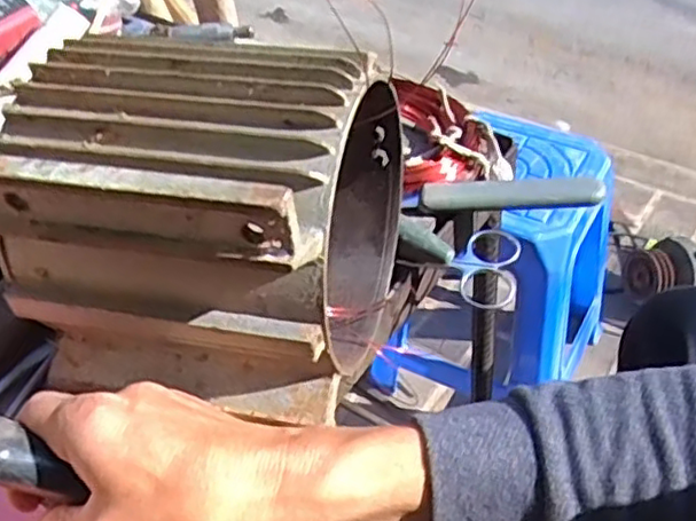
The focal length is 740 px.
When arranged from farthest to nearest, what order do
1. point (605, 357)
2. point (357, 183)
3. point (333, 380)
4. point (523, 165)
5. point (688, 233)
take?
point (688, 233)
point (605, 357)
point (523, 165)
point (357, 183)
point (333, 380)

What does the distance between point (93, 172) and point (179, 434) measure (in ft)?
0.362

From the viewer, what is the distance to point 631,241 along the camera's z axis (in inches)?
66.06

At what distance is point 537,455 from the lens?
30.0 centimetres

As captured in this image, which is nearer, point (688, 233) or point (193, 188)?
point (193, 188)

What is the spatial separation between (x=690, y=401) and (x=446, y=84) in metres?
2.580

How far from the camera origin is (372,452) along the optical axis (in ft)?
0.983

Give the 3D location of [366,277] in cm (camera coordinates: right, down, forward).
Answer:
(1.2, 1.1, 46.0)

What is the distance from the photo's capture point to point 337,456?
11.75 inches

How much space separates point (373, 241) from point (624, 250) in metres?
1.373

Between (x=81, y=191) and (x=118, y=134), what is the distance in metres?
0.059

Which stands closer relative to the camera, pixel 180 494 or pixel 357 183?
pixel 180 494

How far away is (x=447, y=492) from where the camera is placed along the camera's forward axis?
299mm

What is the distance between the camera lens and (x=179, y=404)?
0.330m

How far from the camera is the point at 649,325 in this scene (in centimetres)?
65.7

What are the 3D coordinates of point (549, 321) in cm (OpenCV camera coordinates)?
(31.9, 9.6, 114.5)

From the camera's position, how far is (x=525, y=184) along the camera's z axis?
0.490 m

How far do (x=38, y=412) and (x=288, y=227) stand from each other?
15.1 cm

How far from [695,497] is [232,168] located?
237 millimetres

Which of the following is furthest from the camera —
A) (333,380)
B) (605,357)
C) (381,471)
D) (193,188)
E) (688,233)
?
(688,233)

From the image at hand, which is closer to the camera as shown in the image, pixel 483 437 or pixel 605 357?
pixel 483 437

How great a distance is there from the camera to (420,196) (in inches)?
20.31

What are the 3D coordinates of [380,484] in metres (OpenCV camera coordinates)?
(0.013, 0.091, 0.296)
